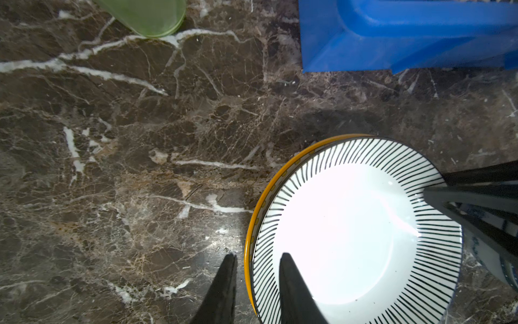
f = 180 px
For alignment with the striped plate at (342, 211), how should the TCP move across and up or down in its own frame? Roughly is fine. 89 millimeters to the right, 37 millimeters down.
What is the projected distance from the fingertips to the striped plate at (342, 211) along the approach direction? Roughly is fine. Approximately 82 millimeters.
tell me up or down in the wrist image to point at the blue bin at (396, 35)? Up.
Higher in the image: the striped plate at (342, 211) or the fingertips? The striped plate at (342, 211).
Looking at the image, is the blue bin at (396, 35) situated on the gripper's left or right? Right.
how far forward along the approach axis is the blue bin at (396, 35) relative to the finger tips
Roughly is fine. Approximately 61 millimeters.
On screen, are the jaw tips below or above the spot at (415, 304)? Above.
